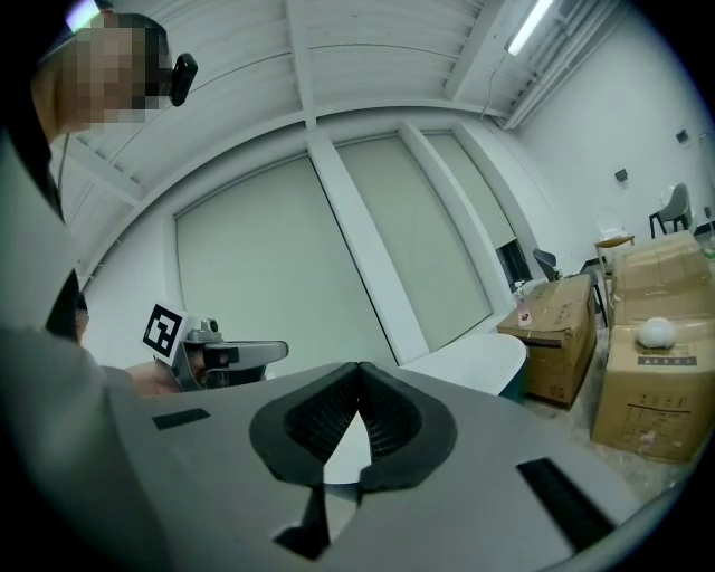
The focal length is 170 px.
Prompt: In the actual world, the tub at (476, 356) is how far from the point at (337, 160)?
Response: Approximately 189.6 cm.

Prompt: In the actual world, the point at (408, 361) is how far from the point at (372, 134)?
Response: Approximately 221.8 cm.

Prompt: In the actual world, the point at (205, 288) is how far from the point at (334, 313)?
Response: Approximately 118.4 cm.

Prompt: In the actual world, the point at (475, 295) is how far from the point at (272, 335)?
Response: Approximately 176.9 cm.

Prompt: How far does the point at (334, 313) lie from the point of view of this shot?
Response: It's roughly 124.7 cm from the lens.

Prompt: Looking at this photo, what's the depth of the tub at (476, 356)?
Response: Close to 99.2 cm.

